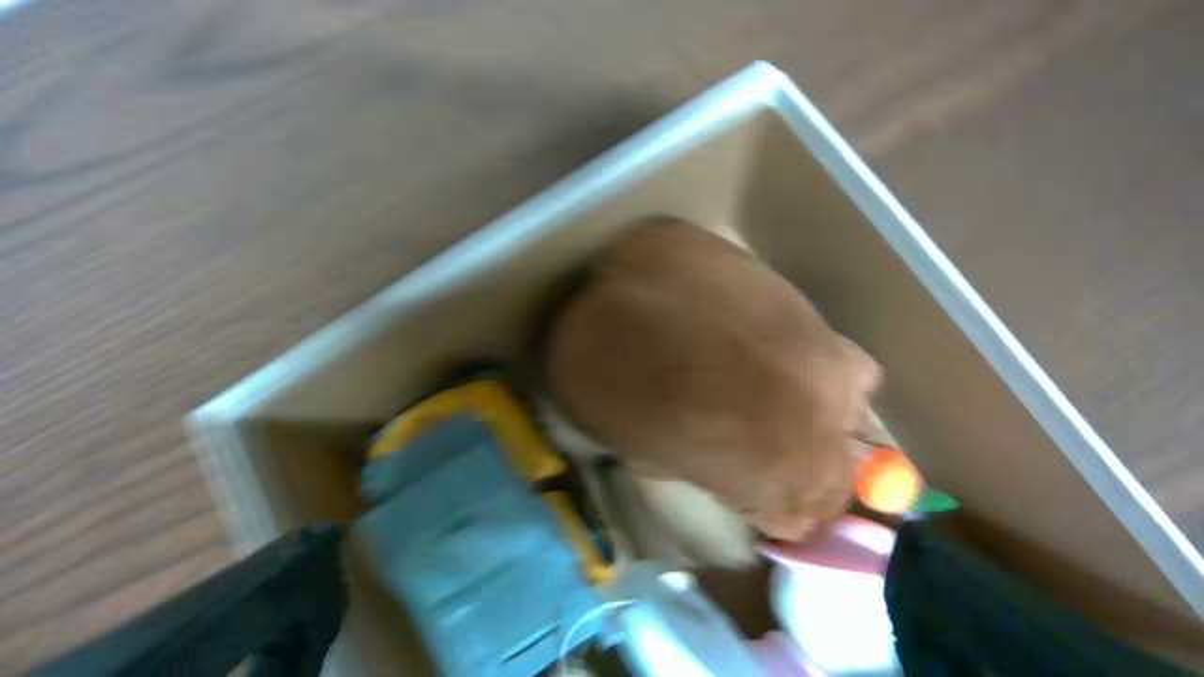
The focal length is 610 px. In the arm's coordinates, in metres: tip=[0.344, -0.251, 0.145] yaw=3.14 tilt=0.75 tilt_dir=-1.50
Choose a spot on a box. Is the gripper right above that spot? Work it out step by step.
Box: at (742, 166)
Going straight down, the gripper lands at: (628, 537)
Gap right in the picture: about 0.041 m
Gap up in the picture: about 0.123 m
Picture right, in the arm's axes = (cos(yaw), sin(yaw)) = (cos(3.14), sin(3.14)) = (-1.000, 0.002)
Picture up, in the arm's axes = (-sin(yaw), cos(yaw)) = (-0.002, -1.000)
Move = gap right * picture right + gap up * picture up = 0.041 * (-1.000, 0.002) + 0.123 * (-0.002, -1.000) = (-0.041, -0.123) m
New position = tip + move = (0.344, -0.251) + (-0.041, -0.123) = (0.303, -0.374) m
Length of the move = sqrt((-0.041)^2 + (-0.123)^2) = 0.130 m
Lined up (within 0.02 m)? 0.130 >= 0.02, so no
